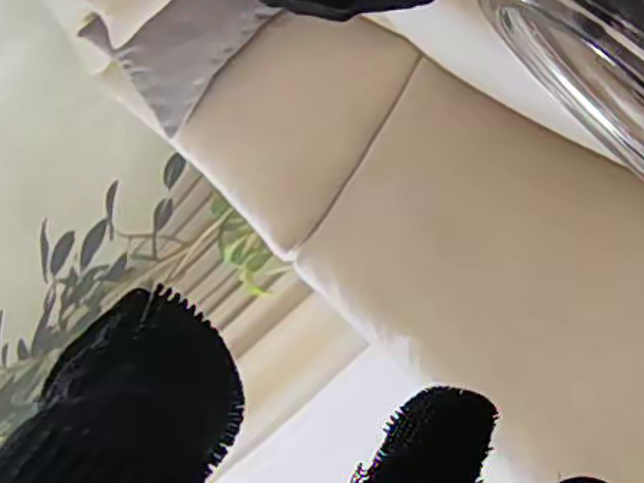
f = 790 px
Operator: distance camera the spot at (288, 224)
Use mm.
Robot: 639
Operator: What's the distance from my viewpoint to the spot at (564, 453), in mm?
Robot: 422
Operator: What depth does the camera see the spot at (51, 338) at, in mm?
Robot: 734
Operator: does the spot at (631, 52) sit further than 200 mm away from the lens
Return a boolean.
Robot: false
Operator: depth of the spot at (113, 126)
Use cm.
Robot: 80.5
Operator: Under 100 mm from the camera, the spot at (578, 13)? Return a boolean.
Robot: false
